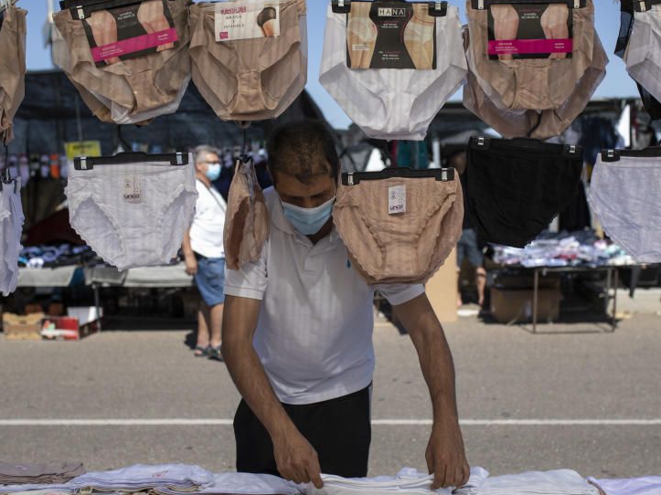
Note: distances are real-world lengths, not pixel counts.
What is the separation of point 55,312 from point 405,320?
6.29 meters

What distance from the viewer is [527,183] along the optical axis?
6.84ft

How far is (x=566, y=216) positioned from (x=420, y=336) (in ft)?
23.0

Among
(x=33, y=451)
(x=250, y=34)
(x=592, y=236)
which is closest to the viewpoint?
(x=250, y=34)

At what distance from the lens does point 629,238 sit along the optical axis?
81.6 inches

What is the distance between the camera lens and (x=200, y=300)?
6.66 metres

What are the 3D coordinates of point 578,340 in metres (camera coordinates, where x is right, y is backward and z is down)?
(2.44, -6.92, 0.91)

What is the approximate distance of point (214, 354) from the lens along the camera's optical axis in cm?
641

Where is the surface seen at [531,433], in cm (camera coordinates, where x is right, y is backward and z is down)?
(128, -447, 119)

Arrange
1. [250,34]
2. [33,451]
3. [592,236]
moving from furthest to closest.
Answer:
[592,236] → [33,451] → [250,34]

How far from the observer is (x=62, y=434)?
460 centimetres

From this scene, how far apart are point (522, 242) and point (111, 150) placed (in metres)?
7.95

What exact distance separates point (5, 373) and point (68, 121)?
418cm

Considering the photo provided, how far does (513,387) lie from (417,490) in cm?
379

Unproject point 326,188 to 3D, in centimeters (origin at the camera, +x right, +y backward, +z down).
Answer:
(-1, -197, -16)

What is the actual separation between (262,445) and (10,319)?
5.93m

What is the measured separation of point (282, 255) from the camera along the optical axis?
2.11 metres

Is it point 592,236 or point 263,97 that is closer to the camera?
point 263,97

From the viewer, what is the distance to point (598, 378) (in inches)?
221

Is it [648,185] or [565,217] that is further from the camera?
[565,217]

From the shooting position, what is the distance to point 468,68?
6.53 ft

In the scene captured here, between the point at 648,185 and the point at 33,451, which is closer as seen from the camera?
the point at 648,185

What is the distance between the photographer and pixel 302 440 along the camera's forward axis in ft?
6.17
